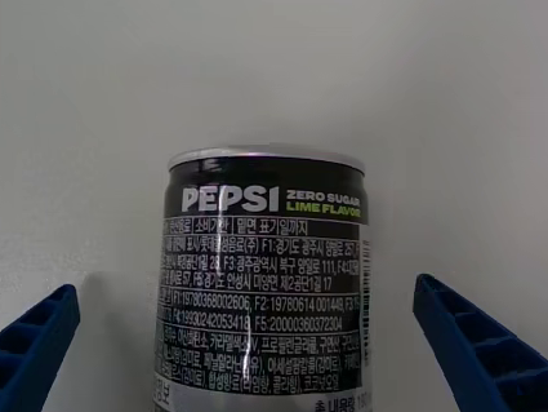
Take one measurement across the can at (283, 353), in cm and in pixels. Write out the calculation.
Actual size ~ 4.8 cm
Edge pixels: (155, 353), (369, 353)
Size in pixels = 369 - 155 = 214 px
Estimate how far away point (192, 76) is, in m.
0.17
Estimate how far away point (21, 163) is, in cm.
15.5
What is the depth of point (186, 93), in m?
0.17
